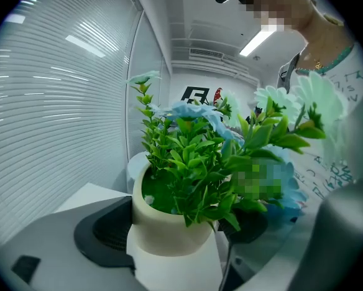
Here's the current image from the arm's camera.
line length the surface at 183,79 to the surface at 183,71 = 0.33 m.
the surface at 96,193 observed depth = 0.30 m.
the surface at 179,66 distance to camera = 2.38 m.
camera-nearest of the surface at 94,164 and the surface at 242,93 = The surface at 94,164.
